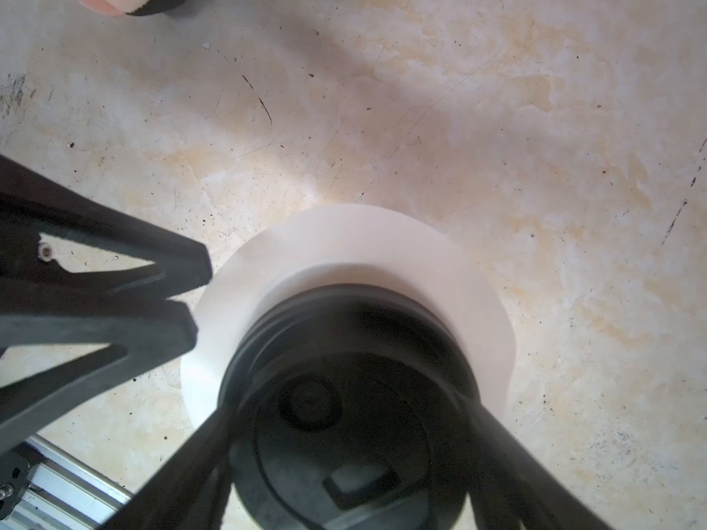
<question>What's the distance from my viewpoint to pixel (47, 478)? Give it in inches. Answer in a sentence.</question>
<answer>The distance between the camera and pixel (47, 478) comes out to 11.2 inches.</answer>
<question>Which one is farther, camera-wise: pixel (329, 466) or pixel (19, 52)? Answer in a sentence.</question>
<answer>Of pixel (329, 466) and pixel (19, 52), the one sitting further away is pixel (19, 52).</answer>
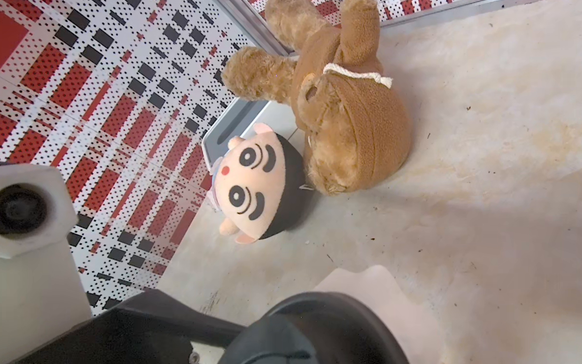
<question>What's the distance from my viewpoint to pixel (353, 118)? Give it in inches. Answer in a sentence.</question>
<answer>The distance between the camera and pixel (353, 118) comes out to 12.2 inches.</answer>
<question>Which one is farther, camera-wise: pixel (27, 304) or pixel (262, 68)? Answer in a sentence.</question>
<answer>Of pixel (27, 304) and pixel (262, 68), the one sitting further away is pixel (262, 68).</answer>
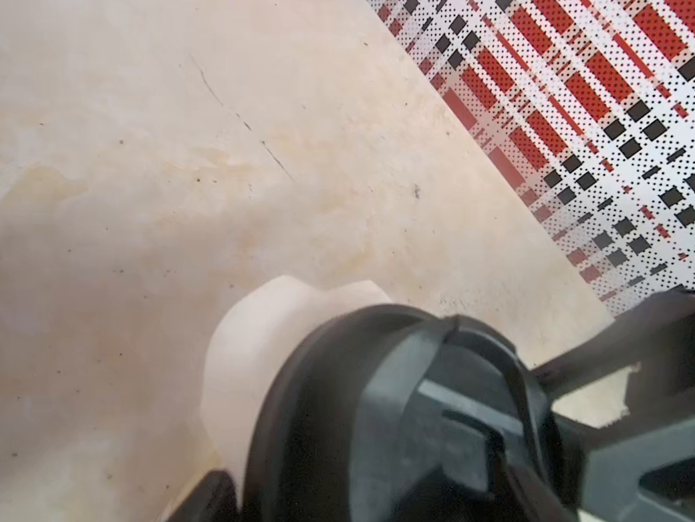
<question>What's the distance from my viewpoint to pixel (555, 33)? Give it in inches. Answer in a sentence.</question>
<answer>The distance between the camera and pixel (555, 33) comes out to 23.3 inches.</answer>
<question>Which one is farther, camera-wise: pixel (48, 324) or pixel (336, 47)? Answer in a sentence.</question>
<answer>Of pixel (48, 324) and pixel (336, 47), the one sitting further away is pixel (336, 47).</answer>
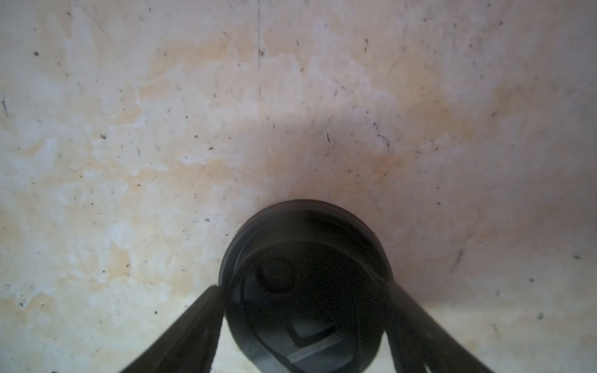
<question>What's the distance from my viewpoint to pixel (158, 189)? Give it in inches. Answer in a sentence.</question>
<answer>The distance between the camera and pixel (158, 189) comes out to 4.4 inches.</answer>
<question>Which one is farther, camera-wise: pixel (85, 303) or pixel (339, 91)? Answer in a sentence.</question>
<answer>Of pixel (85, 303) and pixel (339, 91), the one sitting further away is pixel (85, 303).</answer>
